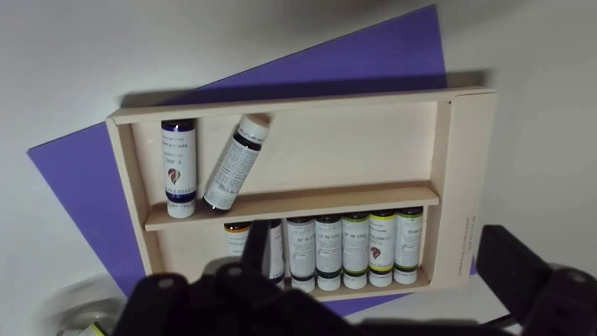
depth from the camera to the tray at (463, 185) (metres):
0.32
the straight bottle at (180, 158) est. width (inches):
1
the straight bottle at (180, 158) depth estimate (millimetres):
286
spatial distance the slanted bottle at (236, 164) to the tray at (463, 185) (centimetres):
19
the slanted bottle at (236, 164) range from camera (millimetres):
297
